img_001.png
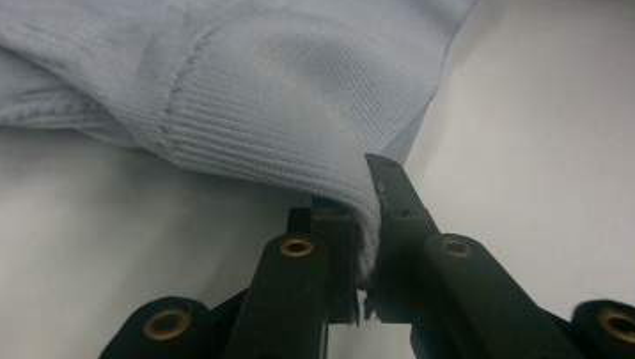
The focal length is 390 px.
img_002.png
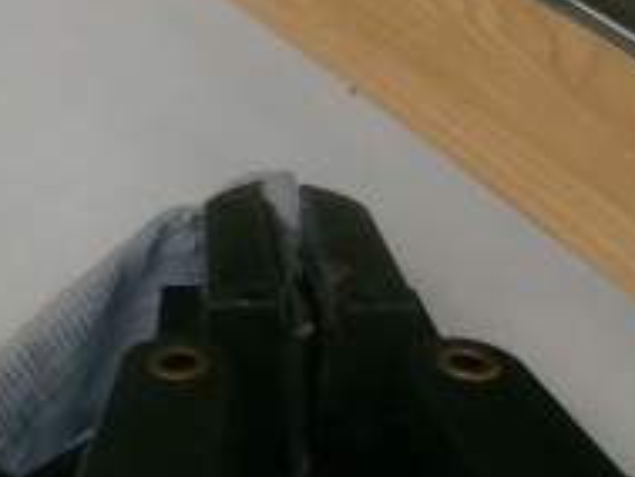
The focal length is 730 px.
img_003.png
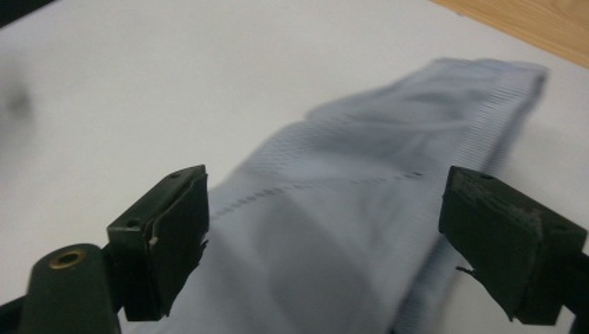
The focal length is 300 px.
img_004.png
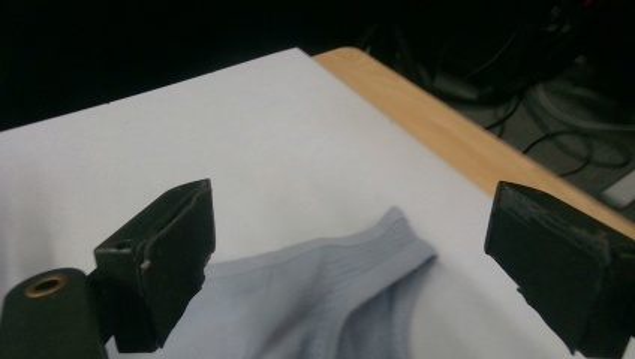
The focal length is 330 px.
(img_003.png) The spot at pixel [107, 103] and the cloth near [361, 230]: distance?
I get 24.4 centimetres.
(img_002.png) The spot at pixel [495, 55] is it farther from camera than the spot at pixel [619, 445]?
yes
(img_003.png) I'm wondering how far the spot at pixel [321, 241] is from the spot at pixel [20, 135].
It comes to 28.7 centimetres.
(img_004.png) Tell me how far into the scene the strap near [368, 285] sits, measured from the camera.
Maybe 19.0 centimetres.
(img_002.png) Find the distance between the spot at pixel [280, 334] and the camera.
Its depth is about 8.1 centimetres.
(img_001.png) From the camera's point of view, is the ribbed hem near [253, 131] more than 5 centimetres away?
yes
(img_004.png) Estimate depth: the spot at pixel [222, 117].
Looks like 35.2 centimetres.
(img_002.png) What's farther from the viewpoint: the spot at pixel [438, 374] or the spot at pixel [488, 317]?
The spot at pixel [488, 317] sits farther back.
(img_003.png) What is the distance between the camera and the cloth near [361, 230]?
Roughly 16.4 centimetres from the viewpoint.
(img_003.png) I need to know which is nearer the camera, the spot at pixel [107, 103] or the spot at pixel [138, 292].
Going with the spot at pixel [138, 292].
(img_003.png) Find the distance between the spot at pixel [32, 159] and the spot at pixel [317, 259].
I'd say 25.1 centimetres.
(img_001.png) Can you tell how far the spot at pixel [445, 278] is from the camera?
I'd estimate 6.6 centimetres.
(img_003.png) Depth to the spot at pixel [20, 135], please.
It's roughly 26.7 centimetres from the lens.
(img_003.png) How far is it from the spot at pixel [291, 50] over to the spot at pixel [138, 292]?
It's about 23.0 centimetres.
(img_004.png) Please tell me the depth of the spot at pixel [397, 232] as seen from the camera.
Roughly 22.3 centimetres.
